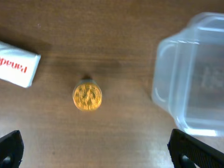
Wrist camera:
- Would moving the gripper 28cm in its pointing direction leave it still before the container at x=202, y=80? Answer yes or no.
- No
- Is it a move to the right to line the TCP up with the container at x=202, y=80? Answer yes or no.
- Yes
